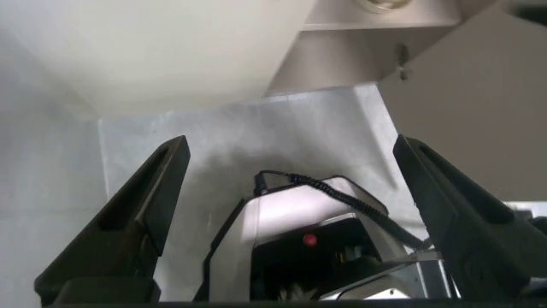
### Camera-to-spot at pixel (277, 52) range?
491mm

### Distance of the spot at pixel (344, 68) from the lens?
860mm

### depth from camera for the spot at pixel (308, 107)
946mm

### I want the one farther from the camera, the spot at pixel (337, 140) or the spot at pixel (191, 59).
The spot at pixel (337, 140)

